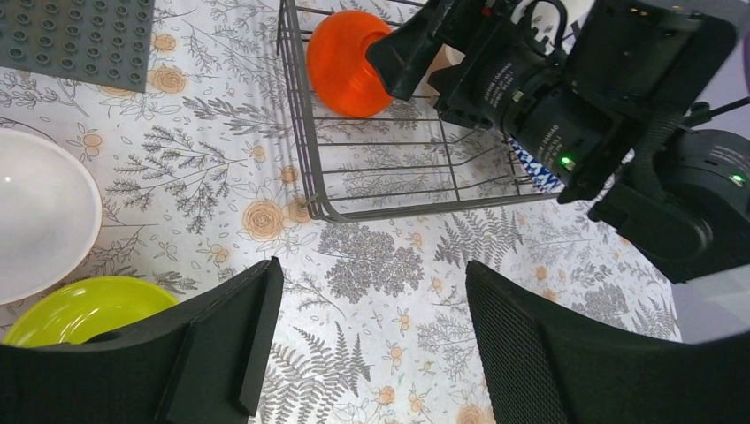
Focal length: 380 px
1. When the dish rack at <394, 165> is moved to the dark grey studded plate at <79, 40>, does it go right or left in the photo?
Left.
2. in the picture, is the orange bowl at <345, 79> down or up relative to the dish rack at <394, 165>?
Up.
3. Quick one: is the orange bowl at <345, 79> right or left of the gripper in the frame?
Left.
4. On the screen, to get to the dark grey studded plate at <79, 40>, which vertical direction does the dish rack at <394, 165> need to take?
Up.
